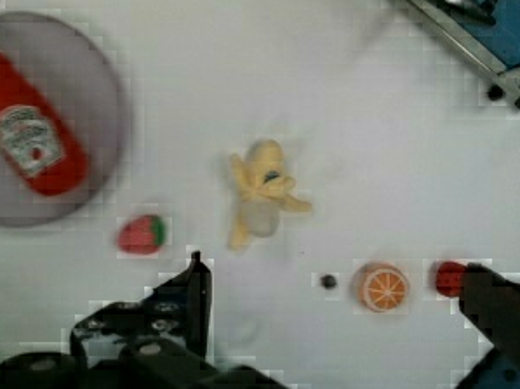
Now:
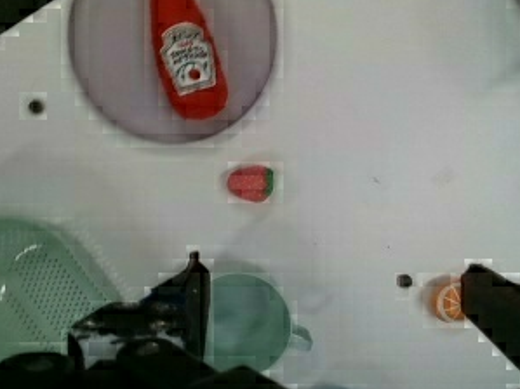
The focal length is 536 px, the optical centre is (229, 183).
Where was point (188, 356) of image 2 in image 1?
on the gripper
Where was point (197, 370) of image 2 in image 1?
on the gripper
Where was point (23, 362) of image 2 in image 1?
on the gripper
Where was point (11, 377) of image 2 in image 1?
on the gripper
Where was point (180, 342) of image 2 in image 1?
on the gripper
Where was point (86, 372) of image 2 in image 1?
on the gripper
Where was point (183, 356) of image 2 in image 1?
on the gripper
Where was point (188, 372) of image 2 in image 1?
on the gripper
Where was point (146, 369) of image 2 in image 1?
on the gripper
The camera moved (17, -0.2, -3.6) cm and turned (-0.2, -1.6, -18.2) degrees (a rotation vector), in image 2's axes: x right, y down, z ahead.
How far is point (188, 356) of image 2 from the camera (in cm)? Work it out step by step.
In image 1: it moves with the camera, so can't triangulate
Depth ≈ 10.1 cm
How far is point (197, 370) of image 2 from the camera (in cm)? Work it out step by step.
In image 1: it moves with the camera, so can't triangulate
Depth ≈ 9.6 cm
